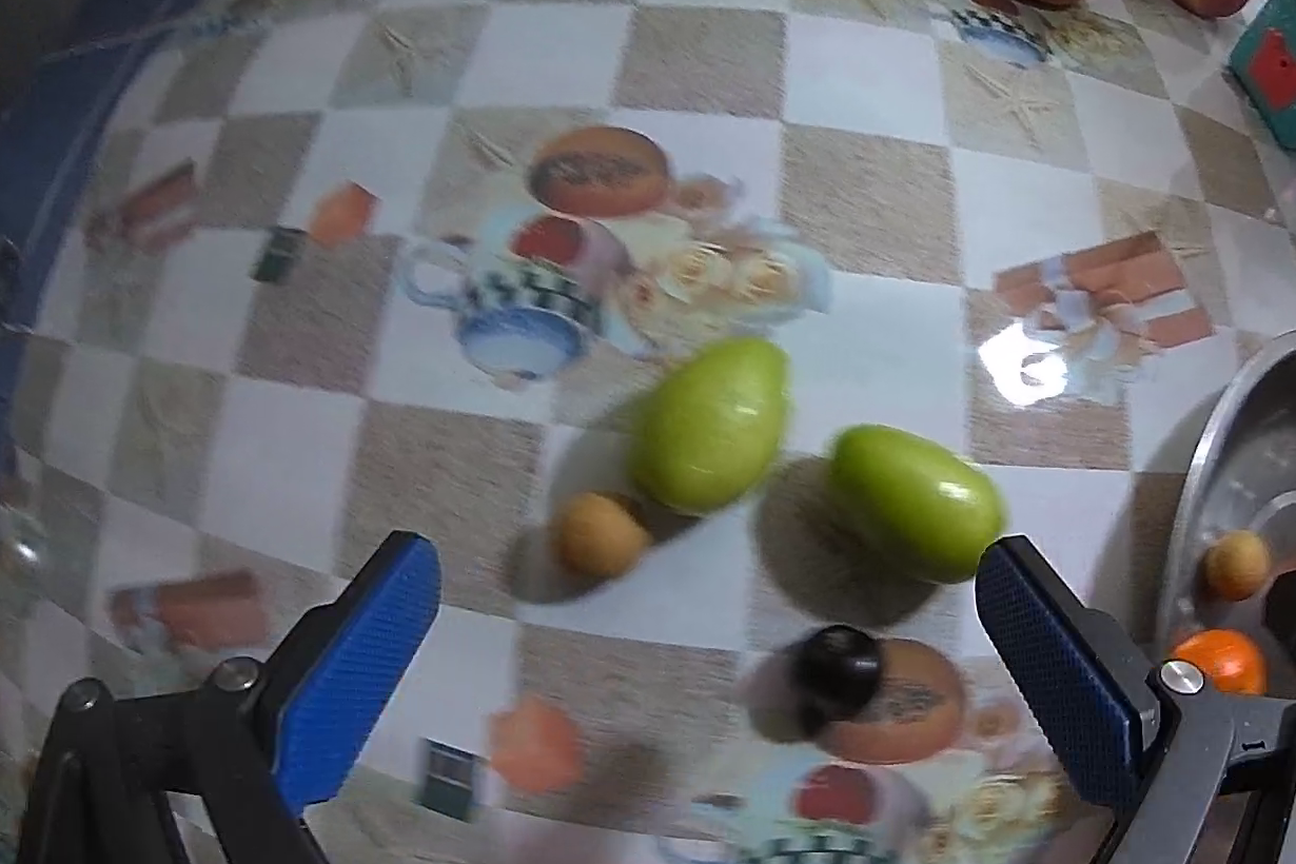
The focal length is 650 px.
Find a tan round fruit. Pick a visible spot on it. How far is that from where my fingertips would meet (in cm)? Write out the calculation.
Where the fingertips would meet: pixel (701, 515), depth: about 13.1 cm
Tan round fruit: pixel (600, 538), depth: about 16.3 cm
Forward = object depth - fingertip depth = 16.3 - 13.1 = 3.2 cm
Right of the fingertips: about -2.6 cm
Down from the fingertips: about 1.5 cm
Straight-line distance = sqrt(forward^2 + right^2 + down^2) = sqrt(3.2^2 + (-2.6)^2 + 1.5^2) = 4.4 cm
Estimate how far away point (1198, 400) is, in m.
0.197
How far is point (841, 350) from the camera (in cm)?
20.5
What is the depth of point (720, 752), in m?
0.162
